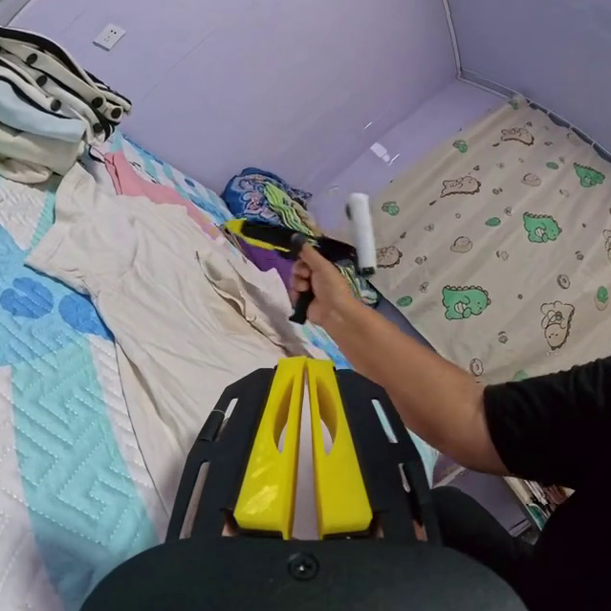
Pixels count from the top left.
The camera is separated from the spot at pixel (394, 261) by 5.6 ft.
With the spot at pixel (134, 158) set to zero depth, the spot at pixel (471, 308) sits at 1.5 ft.
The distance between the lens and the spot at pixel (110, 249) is 1.1 ft.
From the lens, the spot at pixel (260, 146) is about 5.5 ft away.
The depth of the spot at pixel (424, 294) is 5.0 ft.
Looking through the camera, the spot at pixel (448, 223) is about 5.2 ft away.
